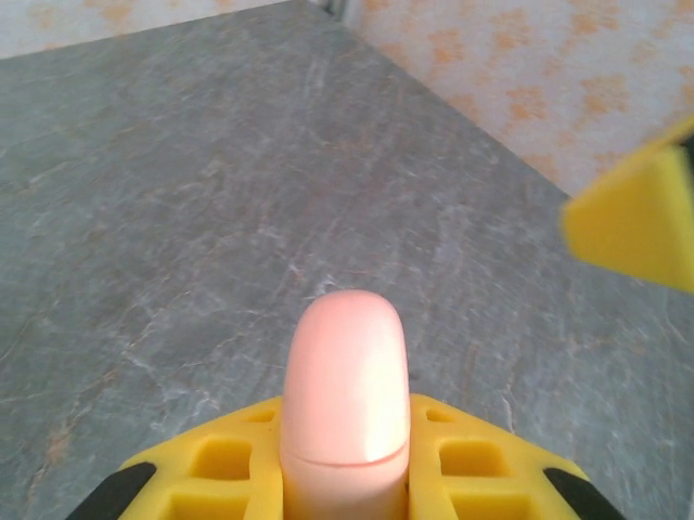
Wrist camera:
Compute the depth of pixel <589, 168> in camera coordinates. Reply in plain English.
Its depth is about 560 millimetres.
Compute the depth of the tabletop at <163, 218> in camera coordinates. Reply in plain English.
Its depth is about 351 millimetres.
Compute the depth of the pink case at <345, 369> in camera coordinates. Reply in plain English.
Its depth is about 63 millimetres.
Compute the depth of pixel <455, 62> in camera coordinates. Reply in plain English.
Its depth is about 610 millimetres.
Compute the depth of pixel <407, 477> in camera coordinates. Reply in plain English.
Its depth is about 62 millimetres.
